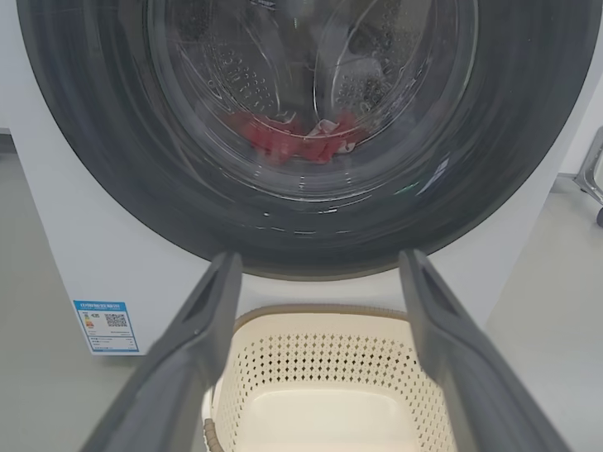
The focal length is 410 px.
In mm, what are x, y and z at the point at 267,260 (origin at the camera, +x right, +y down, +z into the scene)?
(-38, 40, 470)

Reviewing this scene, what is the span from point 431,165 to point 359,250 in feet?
0.403

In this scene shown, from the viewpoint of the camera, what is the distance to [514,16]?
347 millimetres

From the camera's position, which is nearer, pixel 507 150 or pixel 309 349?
pixel 507 150

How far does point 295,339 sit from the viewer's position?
565 millimetres

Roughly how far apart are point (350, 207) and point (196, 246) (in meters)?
0.178

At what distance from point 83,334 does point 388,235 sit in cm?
44.1

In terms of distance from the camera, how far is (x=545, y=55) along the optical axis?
1.142 ft

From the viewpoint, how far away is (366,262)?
464 millimetres

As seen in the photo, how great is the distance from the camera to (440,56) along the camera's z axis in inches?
15.62

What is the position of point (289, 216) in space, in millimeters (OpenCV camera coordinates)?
(-12, -11, 455)

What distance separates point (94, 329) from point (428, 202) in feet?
1.517

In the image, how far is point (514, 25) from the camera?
13.77 inches

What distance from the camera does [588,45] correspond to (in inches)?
12.92

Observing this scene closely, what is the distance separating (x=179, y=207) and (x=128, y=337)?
8.97 inches

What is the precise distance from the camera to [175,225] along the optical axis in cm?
44.8

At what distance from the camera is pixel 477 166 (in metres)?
0.407

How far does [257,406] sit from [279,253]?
0.233 m

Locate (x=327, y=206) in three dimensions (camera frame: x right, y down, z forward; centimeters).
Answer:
(3.0, -2.2, 44.8)
